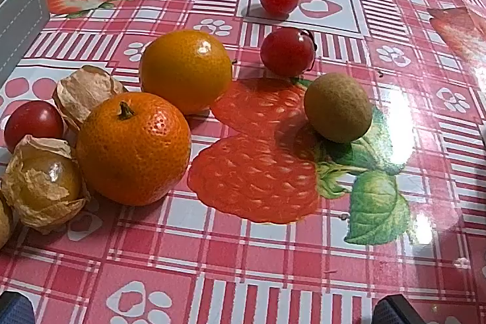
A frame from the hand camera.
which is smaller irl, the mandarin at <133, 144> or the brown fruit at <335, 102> the brown fruit
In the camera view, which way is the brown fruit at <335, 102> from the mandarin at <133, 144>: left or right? right
